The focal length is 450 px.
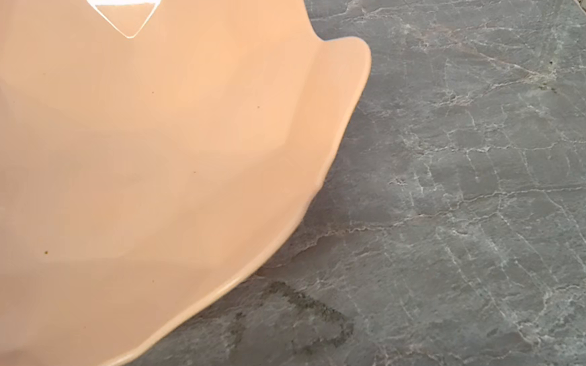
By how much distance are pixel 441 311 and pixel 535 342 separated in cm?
3.9

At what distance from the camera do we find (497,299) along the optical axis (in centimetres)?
18.1

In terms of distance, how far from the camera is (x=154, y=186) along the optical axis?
0.23m

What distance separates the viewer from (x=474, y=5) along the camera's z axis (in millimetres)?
342

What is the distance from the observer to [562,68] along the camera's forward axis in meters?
0.28

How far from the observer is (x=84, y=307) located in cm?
18.5

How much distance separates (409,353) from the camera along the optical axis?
0.17 meters

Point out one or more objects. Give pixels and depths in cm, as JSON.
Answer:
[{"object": "peach scalloped bowl", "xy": [5, 156], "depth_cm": 25.0}]

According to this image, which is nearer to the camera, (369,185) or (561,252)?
(561,252)

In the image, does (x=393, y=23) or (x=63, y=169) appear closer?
(x=63, y=169)

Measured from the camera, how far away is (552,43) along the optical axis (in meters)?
0.30

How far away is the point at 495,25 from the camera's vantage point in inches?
12.65

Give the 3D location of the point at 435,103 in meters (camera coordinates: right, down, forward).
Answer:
(0.089, -0.045, 0.267)

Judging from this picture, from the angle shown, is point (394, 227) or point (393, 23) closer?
point (394, 227)

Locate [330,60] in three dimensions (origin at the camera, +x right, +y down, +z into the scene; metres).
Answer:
(0.018, -0.050, 0.202)

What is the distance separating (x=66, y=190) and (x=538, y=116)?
0.842 ft

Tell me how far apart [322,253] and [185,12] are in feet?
0.49

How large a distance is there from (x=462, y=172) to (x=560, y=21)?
0.18 metres
